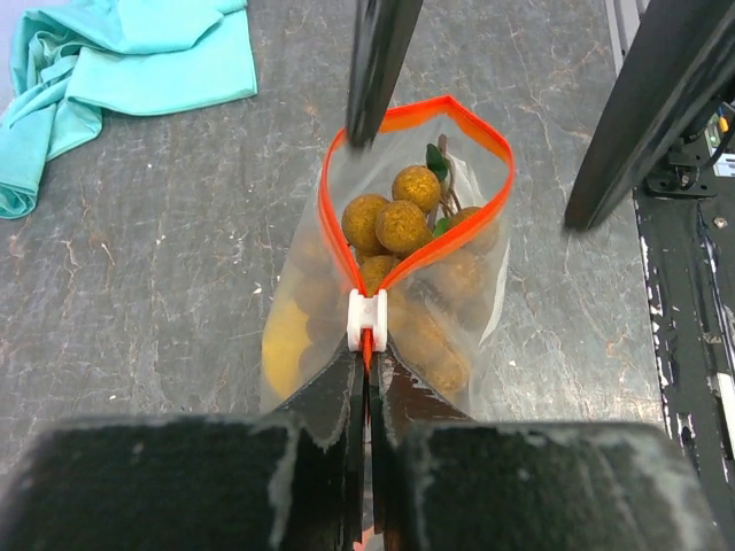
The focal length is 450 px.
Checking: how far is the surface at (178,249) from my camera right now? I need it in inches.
18.4 inches.
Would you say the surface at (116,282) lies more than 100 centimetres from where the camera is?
Nope.
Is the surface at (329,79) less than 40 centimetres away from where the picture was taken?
Nope.
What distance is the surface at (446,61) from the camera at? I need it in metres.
0.576 metres.
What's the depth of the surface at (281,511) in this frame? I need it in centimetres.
3.1 centimetres.
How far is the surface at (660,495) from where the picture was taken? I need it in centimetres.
3.0 centimetres.
